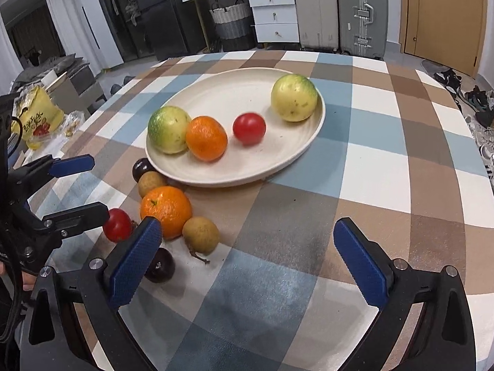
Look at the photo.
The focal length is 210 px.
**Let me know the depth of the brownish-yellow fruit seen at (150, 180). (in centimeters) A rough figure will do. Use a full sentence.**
From the viewpoint of this photo, the brownish-yellow fruit seen at (150, 180) is 18 cm away.

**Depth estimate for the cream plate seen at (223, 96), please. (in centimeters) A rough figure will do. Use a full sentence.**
Measured from the camera, the cream plate seen at (223, 96) is 31 cm away.

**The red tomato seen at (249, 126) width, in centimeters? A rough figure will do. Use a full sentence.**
The span of the red tomato seen at (249, 126) from edge to edge is 3 cm.

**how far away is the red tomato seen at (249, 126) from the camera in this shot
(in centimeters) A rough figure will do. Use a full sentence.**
The red tomato seen at (249, 126) sits 21 cm from the camera.

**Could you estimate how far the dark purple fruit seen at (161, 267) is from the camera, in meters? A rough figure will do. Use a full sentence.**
In camera coordinates, the dark purple fruit seen at (161, 267) has a depth of 0.13 m.

